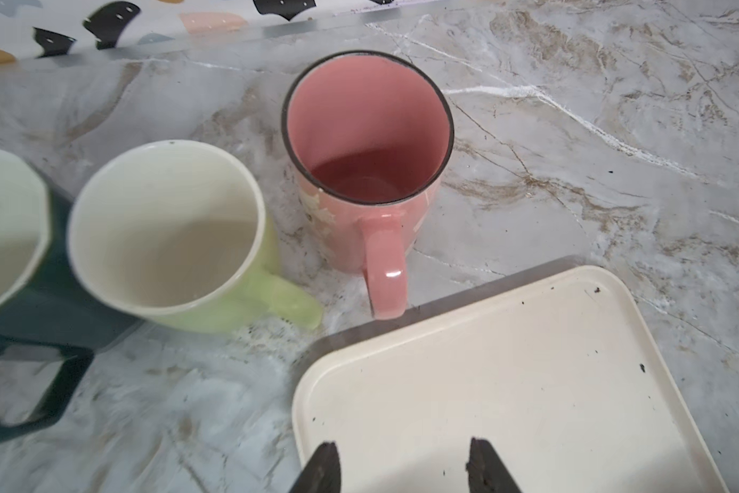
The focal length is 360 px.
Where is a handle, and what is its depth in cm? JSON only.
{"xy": [383, 242], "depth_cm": 16.8}
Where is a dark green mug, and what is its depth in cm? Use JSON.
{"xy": [39, 313], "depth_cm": 15.3}
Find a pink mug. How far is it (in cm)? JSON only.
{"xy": [366, 111], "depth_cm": 21.8}
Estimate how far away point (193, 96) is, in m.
0.306
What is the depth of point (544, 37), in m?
0.389
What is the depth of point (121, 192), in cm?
17.6
